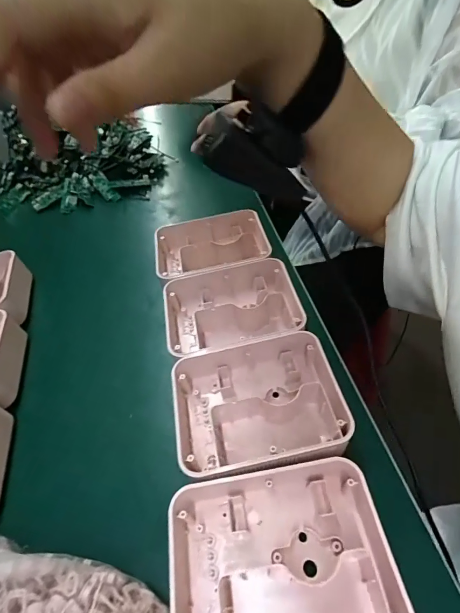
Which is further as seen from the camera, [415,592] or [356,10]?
[356,10]

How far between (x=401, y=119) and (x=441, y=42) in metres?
0.084

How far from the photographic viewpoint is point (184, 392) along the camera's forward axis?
0.306m

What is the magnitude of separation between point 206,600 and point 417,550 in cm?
14.6

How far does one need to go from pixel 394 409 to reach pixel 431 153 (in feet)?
1.388

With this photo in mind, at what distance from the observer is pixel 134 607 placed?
8.03 inches

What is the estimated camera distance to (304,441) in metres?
0.266

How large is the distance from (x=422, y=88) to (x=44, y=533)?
1.978 feet

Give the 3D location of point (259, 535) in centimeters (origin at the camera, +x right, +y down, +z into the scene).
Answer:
(2.1, 16.0, 23.5)

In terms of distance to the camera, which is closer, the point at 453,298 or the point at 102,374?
the point at 453,298

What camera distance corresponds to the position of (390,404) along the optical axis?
0.556 m

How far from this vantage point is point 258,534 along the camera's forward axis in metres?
0.236

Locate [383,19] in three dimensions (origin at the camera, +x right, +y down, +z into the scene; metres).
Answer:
(0.186, -0.348, 0.410)

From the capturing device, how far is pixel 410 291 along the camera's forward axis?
0.287 m

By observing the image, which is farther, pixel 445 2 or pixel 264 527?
pixel 445 2

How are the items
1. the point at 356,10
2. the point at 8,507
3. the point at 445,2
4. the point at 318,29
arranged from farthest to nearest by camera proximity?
the point at 356,10
the point at 445,2
the point at 8,507
the point at 318,29

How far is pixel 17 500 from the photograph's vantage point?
0.270 metres

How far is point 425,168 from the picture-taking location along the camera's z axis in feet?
0.843

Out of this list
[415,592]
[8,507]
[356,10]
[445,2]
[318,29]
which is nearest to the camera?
[318,29]

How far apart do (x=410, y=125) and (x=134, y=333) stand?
0.425 m

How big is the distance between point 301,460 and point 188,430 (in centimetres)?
9.7

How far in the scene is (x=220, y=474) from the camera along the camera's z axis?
0.758 ft

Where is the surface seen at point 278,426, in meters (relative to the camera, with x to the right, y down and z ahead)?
(0.040, 0.098, 0.276)
